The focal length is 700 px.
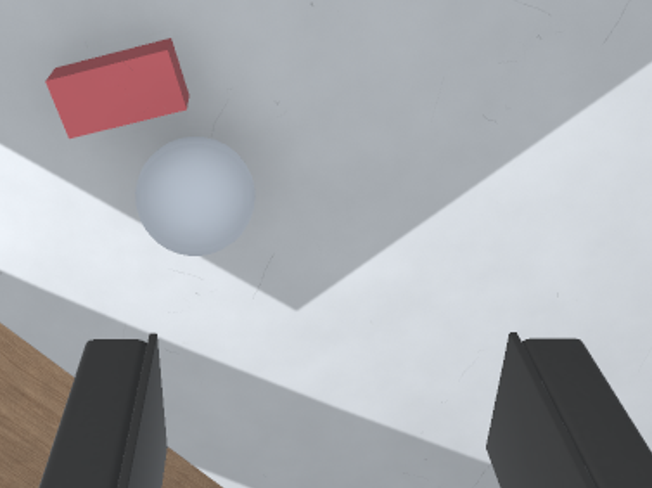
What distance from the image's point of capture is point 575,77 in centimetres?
40.8

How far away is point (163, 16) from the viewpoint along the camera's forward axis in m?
0.361

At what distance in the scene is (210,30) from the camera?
1.207 ft

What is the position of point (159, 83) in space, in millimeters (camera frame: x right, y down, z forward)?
(-88, -85, 358)

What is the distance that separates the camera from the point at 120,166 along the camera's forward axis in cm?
40.6

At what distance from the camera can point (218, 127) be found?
399 mm

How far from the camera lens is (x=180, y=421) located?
20.58 inches

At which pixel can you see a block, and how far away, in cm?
(118, 89), 35.7 cm

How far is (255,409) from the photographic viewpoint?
52.3 centimetres

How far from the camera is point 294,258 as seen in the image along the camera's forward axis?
45.5cm
